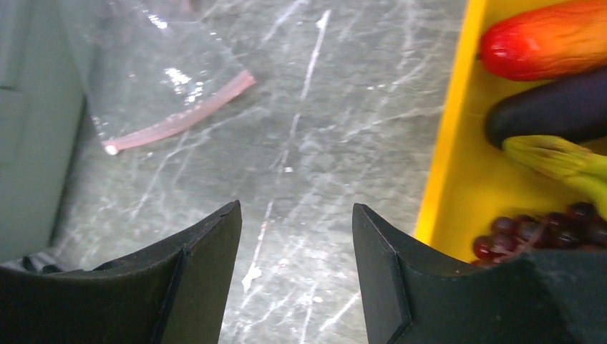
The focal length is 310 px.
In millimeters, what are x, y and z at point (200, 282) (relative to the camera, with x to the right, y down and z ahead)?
(-33, 34, 93)

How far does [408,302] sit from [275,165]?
0.952ft

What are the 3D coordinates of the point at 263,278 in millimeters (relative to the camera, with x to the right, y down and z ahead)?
(-52, 123, 354)

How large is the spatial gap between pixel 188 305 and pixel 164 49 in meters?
0.412

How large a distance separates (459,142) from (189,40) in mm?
343

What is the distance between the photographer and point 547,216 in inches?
9.07

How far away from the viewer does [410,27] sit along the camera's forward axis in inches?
11.87

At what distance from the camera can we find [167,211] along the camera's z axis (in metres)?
0.405

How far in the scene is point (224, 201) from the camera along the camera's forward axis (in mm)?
374

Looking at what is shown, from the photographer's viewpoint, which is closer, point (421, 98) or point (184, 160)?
point (421, 98)

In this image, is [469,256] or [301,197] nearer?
[469,256]

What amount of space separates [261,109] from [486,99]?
0.228 m

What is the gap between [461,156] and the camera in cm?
27.9

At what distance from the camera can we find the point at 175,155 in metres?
0.401

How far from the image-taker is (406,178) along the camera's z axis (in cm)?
30.1

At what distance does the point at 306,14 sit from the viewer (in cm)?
34.0

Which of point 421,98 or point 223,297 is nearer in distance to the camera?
point 223,297
